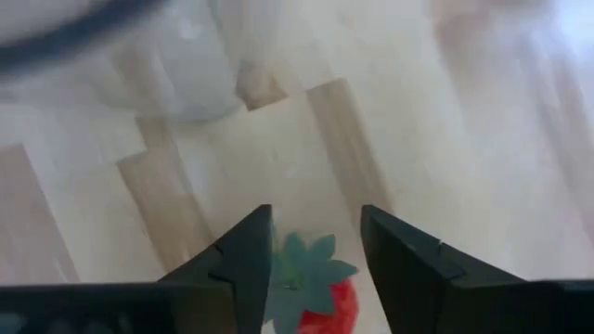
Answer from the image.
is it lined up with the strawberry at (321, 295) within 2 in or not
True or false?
True.
